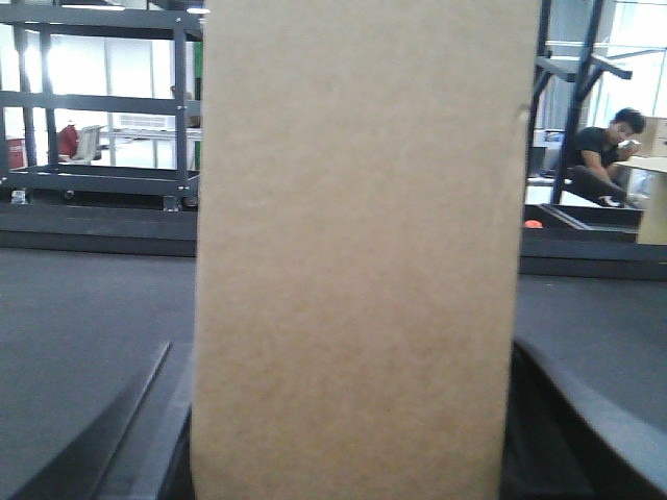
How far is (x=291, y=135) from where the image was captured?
83 millimetres

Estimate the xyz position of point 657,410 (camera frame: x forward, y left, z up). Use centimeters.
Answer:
(63.1, -39.4, -21.7)

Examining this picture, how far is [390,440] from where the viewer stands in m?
0.09

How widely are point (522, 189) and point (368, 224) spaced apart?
0.089 feet

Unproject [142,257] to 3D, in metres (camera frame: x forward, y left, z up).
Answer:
(1.056, 0.388, -0.051)

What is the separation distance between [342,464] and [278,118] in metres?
0.06

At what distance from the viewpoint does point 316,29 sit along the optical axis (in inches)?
3.17

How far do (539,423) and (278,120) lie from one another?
0.07 metres

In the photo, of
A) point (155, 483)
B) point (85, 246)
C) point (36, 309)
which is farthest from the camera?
point (85, 246)

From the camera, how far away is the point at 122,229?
3.581ft

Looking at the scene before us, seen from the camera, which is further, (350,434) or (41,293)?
(41,293)

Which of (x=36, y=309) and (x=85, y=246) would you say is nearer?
(x=36, y=309)

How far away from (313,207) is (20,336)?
2.508 ft

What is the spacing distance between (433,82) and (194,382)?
0.06 metres

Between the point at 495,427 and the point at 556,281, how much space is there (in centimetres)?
105.7

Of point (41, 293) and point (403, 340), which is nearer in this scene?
point (403, 340)

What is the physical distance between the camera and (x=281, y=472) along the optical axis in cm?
8.8

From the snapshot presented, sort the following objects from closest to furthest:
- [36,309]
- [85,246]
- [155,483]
1. [155,483]
2. [36,309]
3. [85,246]

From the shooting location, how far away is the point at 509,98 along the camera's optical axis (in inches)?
3.37

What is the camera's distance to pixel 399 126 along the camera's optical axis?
0.08m

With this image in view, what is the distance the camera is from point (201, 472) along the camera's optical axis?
88 millimetres

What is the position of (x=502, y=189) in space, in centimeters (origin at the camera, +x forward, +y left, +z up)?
(8.7, -2.9, 0.7)

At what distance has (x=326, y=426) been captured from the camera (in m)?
0.09
